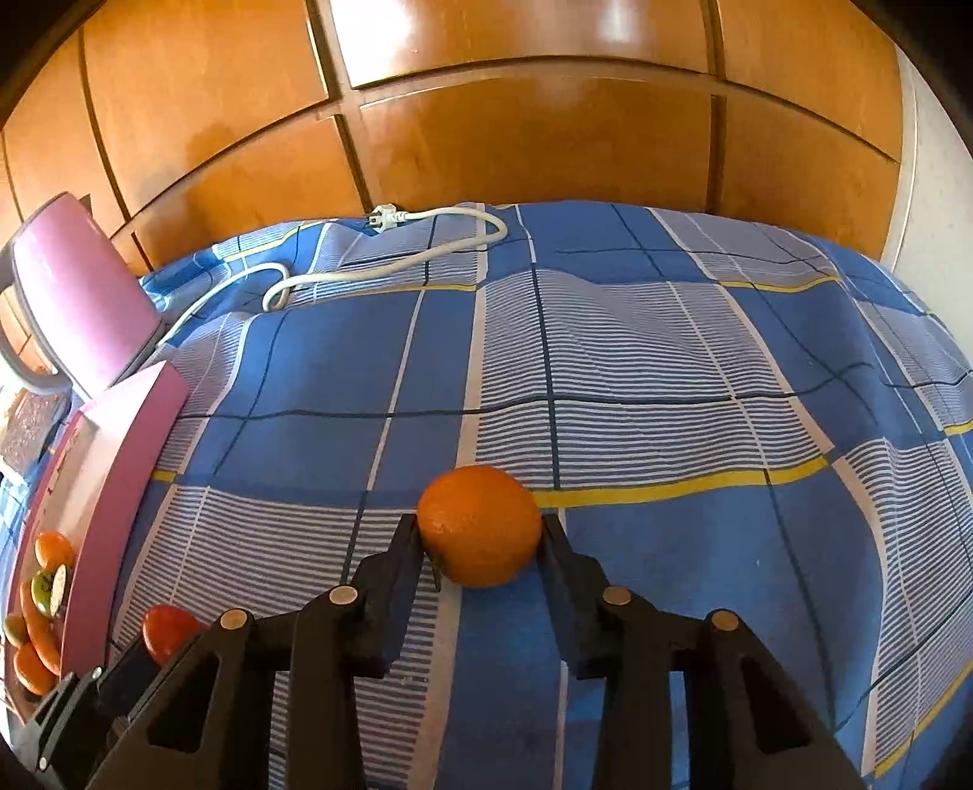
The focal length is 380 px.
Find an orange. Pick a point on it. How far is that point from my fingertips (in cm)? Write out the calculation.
Where the fingertips would meet: at (481, 527), depth ≈ 12.9 cm
Orange: at (478, 516), depth ≈ 9.9 cm
Forward = object depth − fingertip depth = 9.9 − 12.9 = -3.0 cm
Right of the fingertips ≈ -0.1 cm
Down from the fingertips ≈ -1.2 cm
Distance = √(forward² + right² + down²) = √((-3.0)² + (-0.1)² + (-1.2)²) = 3.2 cm
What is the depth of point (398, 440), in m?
0.17
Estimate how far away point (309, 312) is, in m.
0.24
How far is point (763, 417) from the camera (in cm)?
14.1
